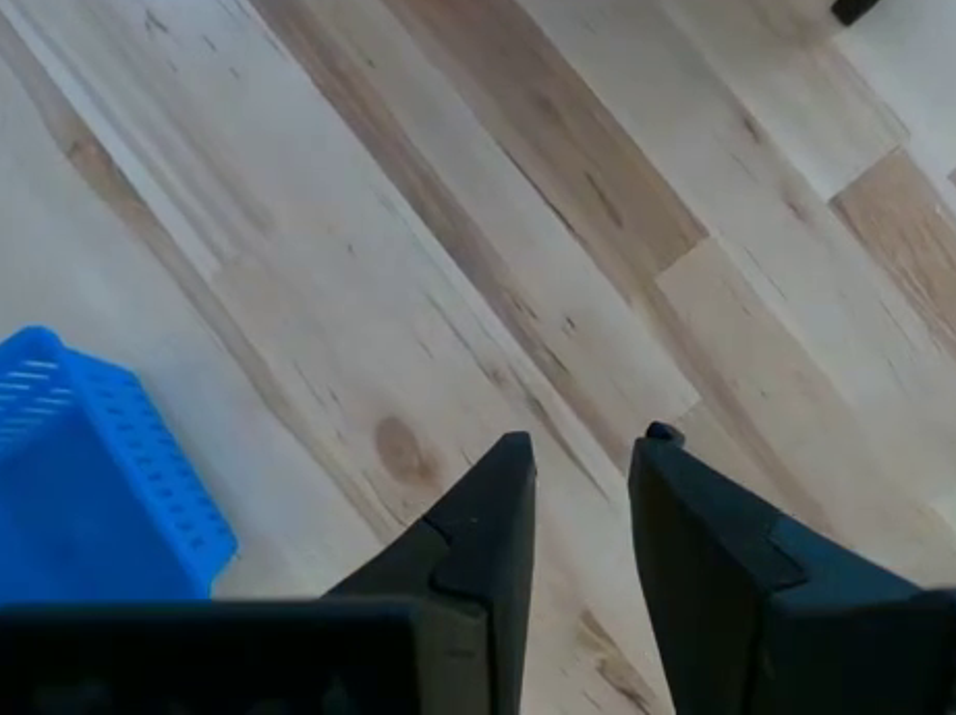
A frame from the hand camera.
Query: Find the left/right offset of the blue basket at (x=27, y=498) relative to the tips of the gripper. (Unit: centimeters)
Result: 21.9 cm left
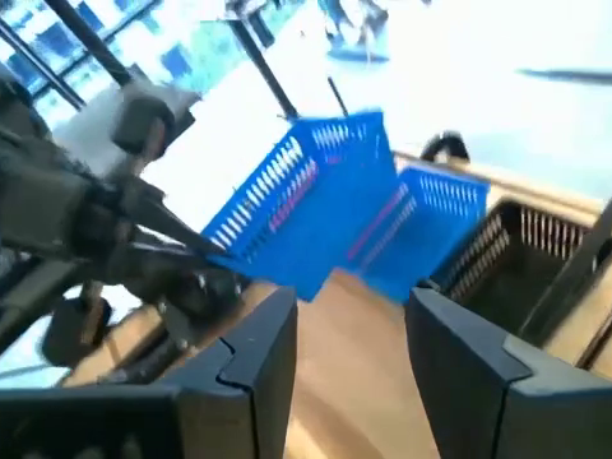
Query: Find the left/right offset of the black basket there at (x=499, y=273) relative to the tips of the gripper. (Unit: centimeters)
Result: 17.3 cm right
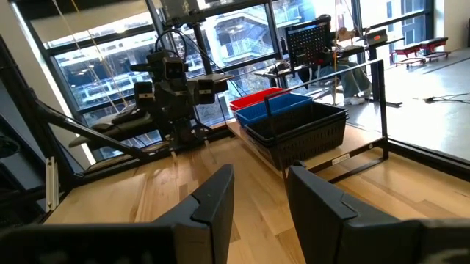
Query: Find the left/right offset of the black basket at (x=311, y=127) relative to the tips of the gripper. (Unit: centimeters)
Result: 10.2 cm right
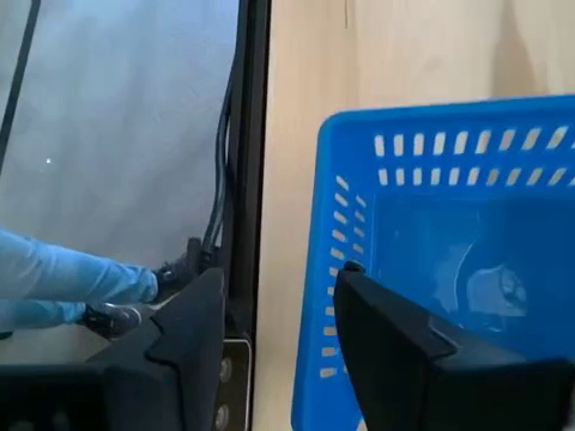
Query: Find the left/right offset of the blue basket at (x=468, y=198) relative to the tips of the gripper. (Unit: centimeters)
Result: 8.7 cm right
